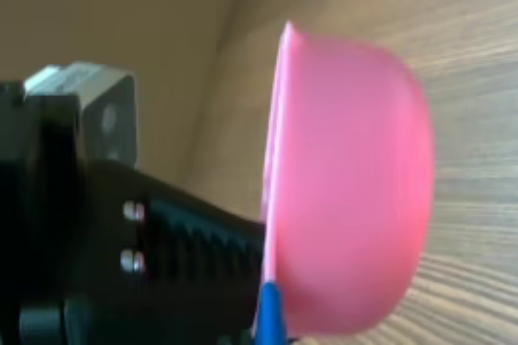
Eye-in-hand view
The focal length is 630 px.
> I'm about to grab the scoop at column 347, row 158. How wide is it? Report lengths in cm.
approximately 3.4 cm
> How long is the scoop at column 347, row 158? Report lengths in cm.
approximately 6.3 cm
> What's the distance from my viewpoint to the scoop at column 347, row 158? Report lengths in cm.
approximately 12.4 cm
